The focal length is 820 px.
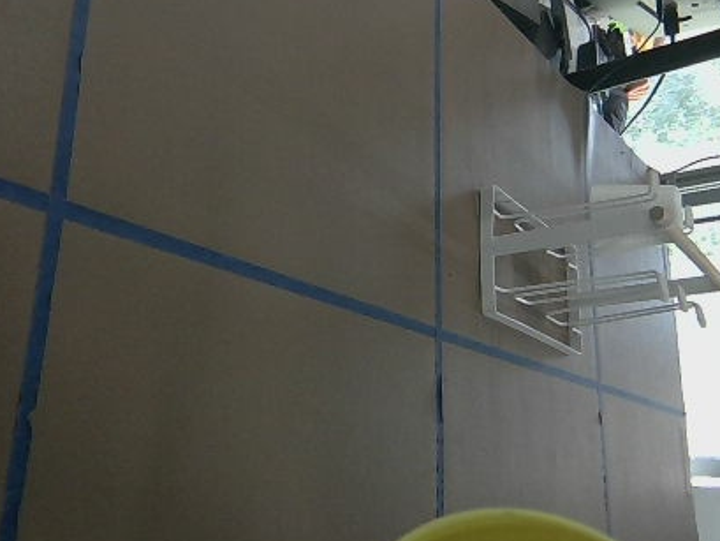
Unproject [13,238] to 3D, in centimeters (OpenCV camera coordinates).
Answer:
(-16.7, -1.5, 38.6)

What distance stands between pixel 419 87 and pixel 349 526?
39.3 cm

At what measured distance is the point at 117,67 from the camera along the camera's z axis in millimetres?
452

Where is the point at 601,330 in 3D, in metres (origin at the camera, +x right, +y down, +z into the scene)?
(0.311, 0.077, 1.085)

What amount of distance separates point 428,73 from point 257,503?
1.449ft

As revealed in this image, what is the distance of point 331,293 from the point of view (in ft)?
1.963

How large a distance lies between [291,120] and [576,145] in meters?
0.631

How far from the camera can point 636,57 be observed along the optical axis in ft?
4.084

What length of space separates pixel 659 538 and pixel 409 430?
658 millimetres

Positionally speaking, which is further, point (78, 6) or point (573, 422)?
point (573, 422)

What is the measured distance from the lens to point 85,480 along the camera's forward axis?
405 millimetres

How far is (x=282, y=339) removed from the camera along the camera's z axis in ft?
1.791

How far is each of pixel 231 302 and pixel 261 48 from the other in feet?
0.606

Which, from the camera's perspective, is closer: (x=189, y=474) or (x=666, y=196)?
(x=189, y=474)

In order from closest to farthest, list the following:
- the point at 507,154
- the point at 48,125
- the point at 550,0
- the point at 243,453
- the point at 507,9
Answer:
the point at 48,125 → the point at 243,453 → the point at 507,154 → the point at 507,9 → the point at 550,0

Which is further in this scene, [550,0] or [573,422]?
[550,0]

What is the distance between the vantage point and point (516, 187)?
91.7 cm

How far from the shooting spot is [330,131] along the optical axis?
62.4 centimetres

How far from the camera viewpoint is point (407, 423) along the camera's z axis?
664mm

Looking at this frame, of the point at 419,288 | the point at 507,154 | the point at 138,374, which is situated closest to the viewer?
the point at 138,374

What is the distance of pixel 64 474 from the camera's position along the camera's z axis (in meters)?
0.396

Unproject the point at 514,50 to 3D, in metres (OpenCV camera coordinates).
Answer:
(0.184, -0.261, 0.968)

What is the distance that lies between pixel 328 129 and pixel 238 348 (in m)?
0.200
